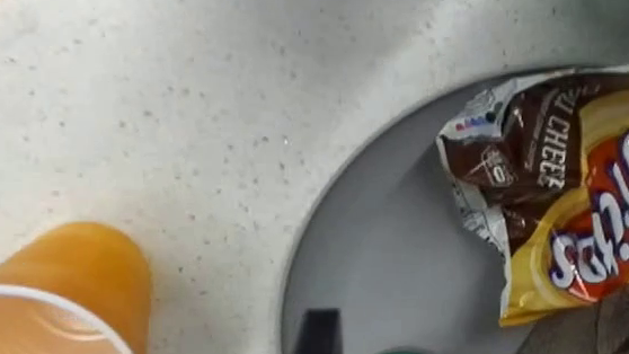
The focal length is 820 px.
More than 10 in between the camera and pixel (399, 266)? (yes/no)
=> yes
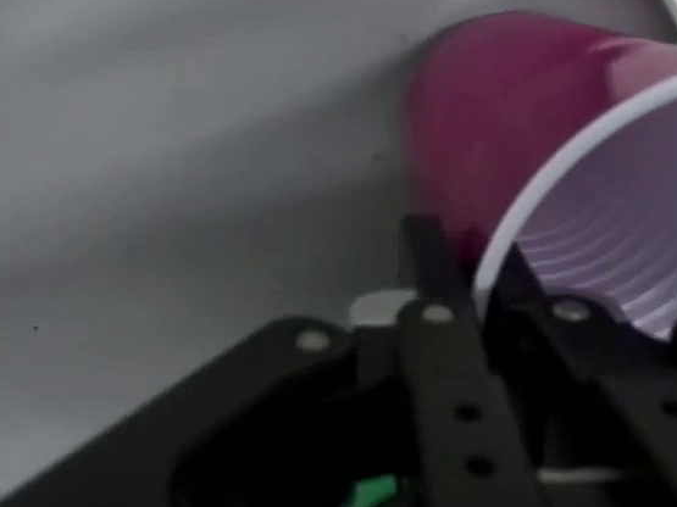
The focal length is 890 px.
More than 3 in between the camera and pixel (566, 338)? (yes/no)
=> yes
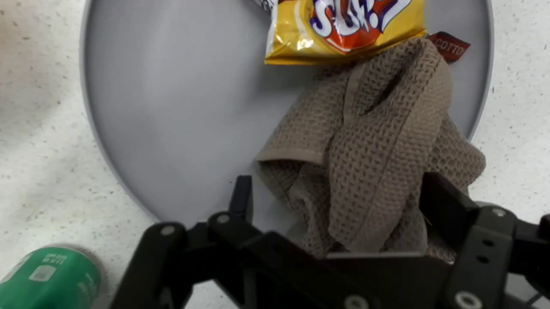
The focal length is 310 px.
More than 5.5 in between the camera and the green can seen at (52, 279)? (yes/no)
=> yes
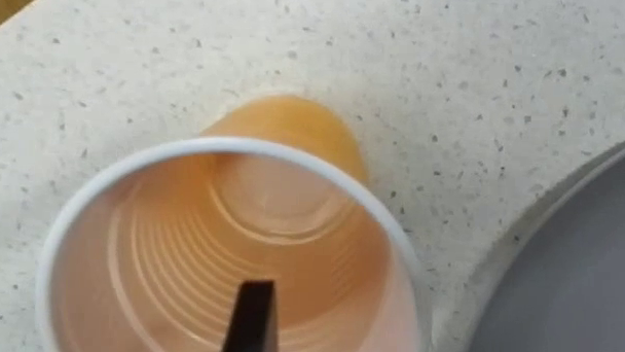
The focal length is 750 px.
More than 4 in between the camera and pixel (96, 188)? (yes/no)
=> yes
